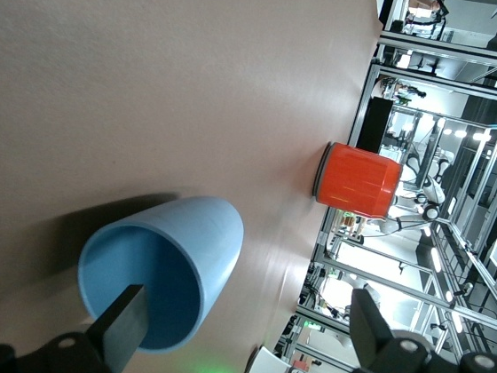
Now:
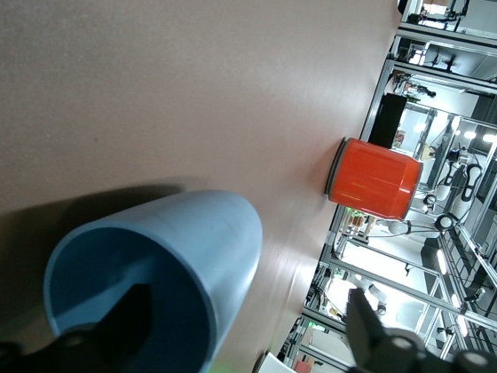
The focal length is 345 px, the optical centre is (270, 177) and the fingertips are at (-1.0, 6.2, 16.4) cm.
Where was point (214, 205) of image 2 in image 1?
[203, 209]
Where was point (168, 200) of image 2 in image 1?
[167, 205]
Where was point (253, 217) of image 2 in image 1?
[235, 217]
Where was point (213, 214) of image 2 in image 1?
[203, 216]
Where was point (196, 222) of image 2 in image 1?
[189, 222]
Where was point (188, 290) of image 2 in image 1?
[184, 277]
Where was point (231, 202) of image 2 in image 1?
[217, 206]
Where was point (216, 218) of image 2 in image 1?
[206, 218]
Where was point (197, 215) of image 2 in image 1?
[191, 217]
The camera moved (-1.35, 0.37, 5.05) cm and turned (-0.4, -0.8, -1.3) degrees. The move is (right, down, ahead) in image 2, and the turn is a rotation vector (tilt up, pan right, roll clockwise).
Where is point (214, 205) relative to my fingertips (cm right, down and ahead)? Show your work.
Match in image 1: (203, 209)
Lens distortion: small
Corrected for the turn = (203, 209) rotated by (0.4, 0.8, 1.3) degrees = (207, 205)
Shift in x = 207 - 214 = -7 px, too small to triangulate
Depth by eye ≈ 18.2 cm
Right of the camera = (x - centre x) · depth / focal length = (214 - 270) · 18.2 / 345 = -3.0 cm
Down from the camera = (y - centre y) · depth / focal length = (205 - 177) · 18.2 / 345 = 1.5 cm
Offset = (right, down, depth) - fingertips = (-3.0, 1.5, 18.2) - (-1.0, 6.2, 16.4) = (-2.0, -4.7, 1.8) cm
If I closed now, would that point be between the fingertips? no
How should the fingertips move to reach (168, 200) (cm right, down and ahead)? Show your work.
Match in image 1: (167, 205)
Lens distortion: small
Corrected for the turn = (167, 205) rotated by (0.4, 0.8, 1.3) degrees = (172, 200)
Shift in x = 172 - 168 = 4 px, too small to triangulate
Depth by eye ≈ 16.9 cm
Right of the camera = (x - centre x) · depth / focal length = (168 - 270) · 16.9 / 345 = -5.0 cm
Down from the camera = (y - centre y) · depth / focal length = (200 - 177) · 16.9 / 345 = 1.1 cm
Offset = (right, down, depth) - fingertips = (-5.0, 1.1, 16.9) - (-1.0, 6.2, 16.4) = (-4.0, -5.1, 0.5) cm
If I closed now, would that point be between the fingertips? no
